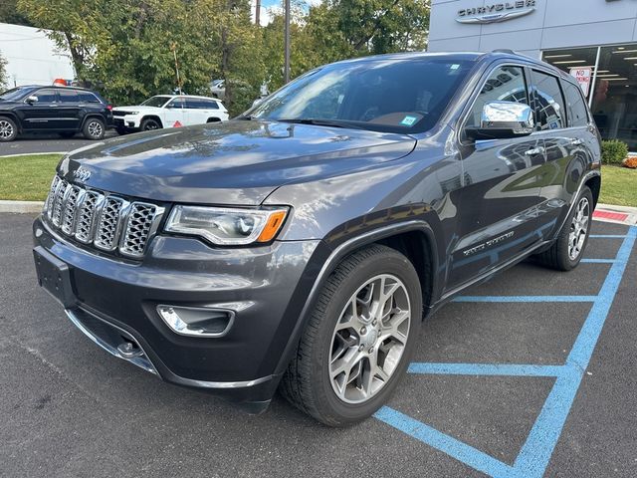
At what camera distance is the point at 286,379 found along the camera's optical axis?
2.16m

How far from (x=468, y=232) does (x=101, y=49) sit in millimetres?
19757

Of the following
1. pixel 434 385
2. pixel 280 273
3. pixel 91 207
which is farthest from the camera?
pixel 434 385

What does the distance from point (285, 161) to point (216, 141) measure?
571 millimetres

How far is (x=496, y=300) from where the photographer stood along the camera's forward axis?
159 inches

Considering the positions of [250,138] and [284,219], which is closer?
[284,219]

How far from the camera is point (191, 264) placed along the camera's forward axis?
185cm

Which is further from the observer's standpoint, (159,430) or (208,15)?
(208,15)

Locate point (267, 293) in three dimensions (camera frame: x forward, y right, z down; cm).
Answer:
(185, -19, 20)

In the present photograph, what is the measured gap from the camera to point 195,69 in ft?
68.7

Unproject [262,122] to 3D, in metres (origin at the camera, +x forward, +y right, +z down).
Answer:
(3.18, -0.36, -0.75)

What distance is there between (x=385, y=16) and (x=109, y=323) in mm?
29103

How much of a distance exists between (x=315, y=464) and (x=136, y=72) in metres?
21.2

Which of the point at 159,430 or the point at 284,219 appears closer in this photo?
the point at 284,219

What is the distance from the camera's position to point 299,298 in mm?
1922

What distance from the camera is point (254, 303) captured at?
184cm

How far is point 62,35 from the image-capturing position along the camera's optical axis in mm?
19203

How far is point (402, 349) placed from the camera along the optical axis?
257 cm

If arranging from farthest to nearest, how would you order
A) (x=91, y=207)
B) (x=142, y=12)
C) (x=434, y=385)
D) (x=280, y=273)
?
(x=142, y=12), (x=434, y=385), (x=91, y=207), (x=280, y=273)

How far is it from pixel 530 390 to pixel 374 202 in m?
1.48

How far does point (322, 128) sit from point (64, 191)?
55.4 inches

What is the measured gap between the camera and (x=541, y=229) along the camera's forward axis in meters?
3.83

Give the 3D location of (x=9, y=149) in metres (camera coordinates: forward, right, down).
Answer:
(12.98, -8.13, -2.34)
